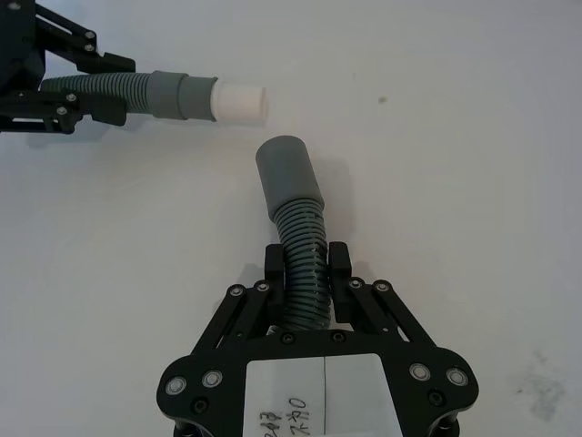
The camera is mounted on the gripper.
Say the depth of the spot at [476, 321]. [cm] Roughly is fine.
It's roughly 15 centimeters from the lens.

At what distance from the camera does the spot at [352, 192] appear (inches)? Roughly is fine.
7 inches from the camera.

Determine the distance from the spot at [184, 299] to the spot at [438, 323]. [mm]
Somewhere around 117 millimeters.

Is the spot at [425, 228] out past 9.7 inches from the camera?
No

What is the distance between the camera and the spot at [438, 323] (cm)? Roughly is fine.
Roughly 16 centimeters.

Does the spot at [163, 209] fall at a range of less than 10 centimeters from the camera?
No

